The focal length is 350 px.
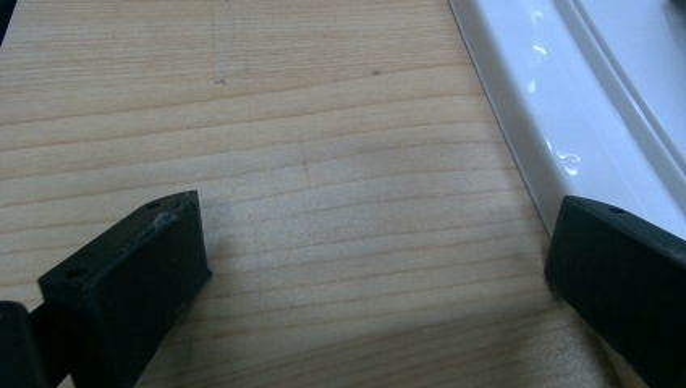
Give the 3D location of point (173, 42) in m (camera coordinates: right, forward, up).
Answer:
(-0.064, 0.132, 0.058)

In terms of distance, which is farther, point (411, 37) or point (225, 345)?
point (411, 37)

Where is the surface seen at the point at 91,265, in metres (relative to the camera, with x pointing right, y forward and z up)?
(-0.043, 0.059, -0.012)

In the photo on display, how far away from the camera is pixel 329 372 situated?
86 millimetres

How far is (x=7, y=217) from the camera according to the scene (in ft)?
0.34

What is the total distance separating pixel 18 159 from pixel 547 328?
6.44 inches

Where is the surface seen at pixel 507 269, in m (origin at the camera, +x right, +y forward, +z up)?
(0.045, 0.097, -0.021)

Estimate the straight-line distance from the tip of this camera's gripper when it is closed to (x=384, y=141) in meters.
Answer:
0.03

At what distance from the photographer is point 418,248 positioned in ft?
0.33

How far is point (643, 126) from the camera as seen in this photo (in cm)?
11.1

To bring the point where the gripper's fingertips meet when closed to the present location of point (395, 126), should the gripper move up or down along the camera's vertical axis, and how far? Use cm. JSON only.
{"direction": "up", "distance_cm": 3.0}

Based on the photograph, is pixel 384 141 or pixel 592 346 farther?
pixel 384 141

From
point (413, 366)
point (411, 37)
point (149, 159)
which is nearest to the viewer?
point (413, 366)

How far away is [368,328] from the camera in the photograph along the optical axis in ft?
0.30

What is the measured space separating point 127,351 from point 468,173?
97 mm

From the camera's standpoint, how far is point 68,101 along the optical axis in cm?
12.0

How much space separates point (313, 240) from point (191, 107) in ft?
0.21

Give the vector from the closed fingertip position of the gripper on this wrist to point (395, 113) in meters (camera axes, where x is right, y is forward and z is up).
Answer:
(0.008, 0.006, 0.035)

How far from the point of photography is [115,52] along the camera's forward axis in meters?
0.13

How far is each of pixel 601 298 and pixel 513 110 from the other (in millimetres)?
67

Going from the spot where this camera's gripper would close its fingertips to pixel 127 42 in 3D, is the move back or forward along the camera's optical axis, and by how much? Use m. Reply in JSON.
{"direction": "forward", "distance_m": 0.018}

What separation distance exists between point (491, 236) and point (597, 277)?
33mm

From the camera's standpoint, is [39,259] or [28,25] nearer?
[39,259]

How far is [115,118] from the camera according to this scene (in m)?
0.12

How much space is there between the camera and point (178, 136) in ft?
0.38

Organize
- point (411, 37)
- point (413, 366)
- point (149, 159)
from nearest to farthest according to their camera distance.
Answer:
point (413, 366)
point (149, 159)
point (411, 37)
